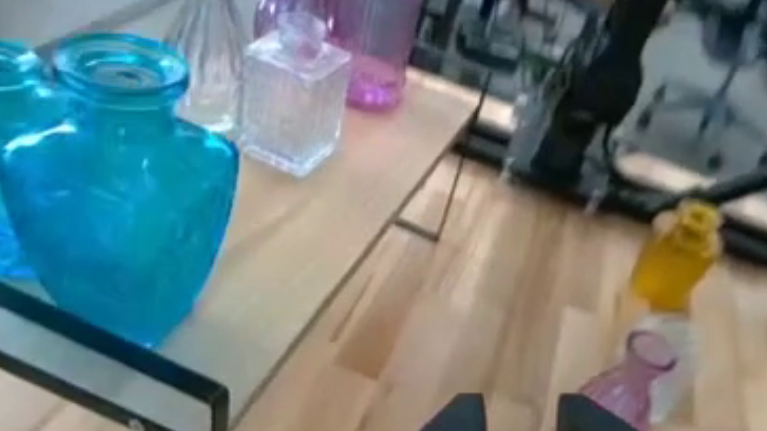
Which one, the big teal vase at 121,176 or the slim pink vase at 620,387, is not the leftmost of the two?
the slim pink vase
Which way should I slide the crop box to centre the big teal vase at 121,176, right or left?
left
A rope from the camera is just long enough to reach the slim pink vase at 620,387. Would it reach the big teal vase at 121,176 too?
yes
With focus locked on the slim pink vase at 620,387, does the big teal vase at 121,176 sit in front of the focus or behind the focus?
in front of the focus
